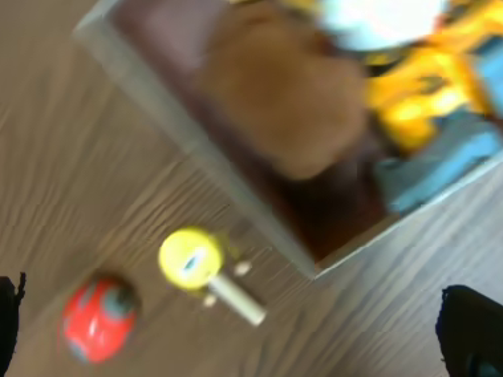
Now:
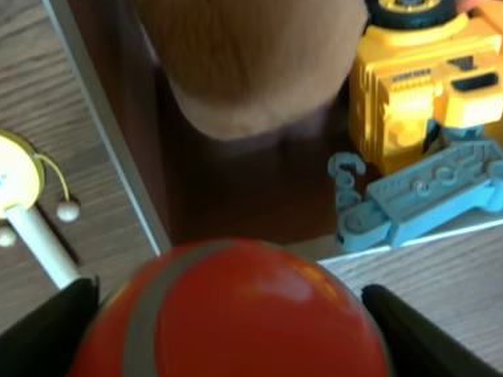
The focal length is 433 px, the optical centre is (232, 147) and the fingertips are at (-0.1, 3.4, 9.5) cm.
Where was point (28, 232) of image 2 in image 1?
[223, 289]
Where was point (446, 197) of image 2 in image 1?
[448, 156]
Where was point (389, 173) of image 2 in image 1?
[413, 157]
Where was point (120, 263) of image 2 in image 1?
[289, 296]
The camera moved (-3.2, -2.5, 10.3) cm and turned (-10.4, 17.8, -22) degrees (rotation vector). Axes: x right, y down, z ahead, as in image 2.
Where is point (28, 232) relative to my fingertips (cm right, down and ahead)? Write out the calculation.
In image 1: (223, 289)
Lens distortion: small
Corrected for the turn = (223, 289) rotated by (10.4, -17.8, 22) degrees = (49, 174)
Parallax in y = 174 − 232 = -58 px
Pixels from centre = 174 − 147 = 27 px
Depth = (focal length × move down − pixels from centre × move ahead) ÷ parallax = (433 × (-2.5) − 27 × 10.3) ÷ (-58) = (-1082.5 − 278.1) ÷ (-58) = -1360.6 ÷ (-58) = 23.5 cm
Right of the camera = (x − centre x) × depth ÷ focal length = (28 − 232) × 23.5 ÷ 433 = -11.1 cm
Down from the camera = (y − centre y) × depth ÷ focal length = (232 − 147) × 23.5 ÷ 433 = 4.6 cm
From the fingertips = (right, down, depth) − fingertips = (-11.1, 4.6, 23.5) − (-0.1, 3.4, 9.5) = (-11.0, 1.2, 14.0) cm
If I closed now, would that point be between the fingertips? no
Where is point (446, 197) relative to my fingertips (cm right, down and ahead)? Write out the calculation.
In image 1: (448, 156)
Lens distortion: small
Corrected for the turn = (448, 156) rotated by (10.4, -17.8, 22) degrees = (298, 130)
Parallax in x = 298 − 446 = -148 px
Pixels from centre = 298 − 232 = 66 px
Depth = (focal length × move right − pixels from centre × move ahead) ÷ parallax = (433 × (-3.2) − 66 × 10.3) ÷ (-148) = (-1385.6 − 679.8) ÷ (-148) = -2065.4 ÷ (-148) = 14.0 cm
Right of the camera = (x − centre x) × depth ÷ focal length = (446 − 232) × 14.0 ÷ 433 = 6.9 cm
Down from the camera = (y − centre y) × depth ÷ focal length = (197 − 147) × 14.0 ÷ 433 = 1.6 cm
From the fingertips = (right, down, depth) − fingertips = (6.9, 1.6, 14.0) − (-0.1, 3.4, 9.5) = (7.0, -1.8, 4.5) cm
If I closed now, would that point be between the fingertips? no
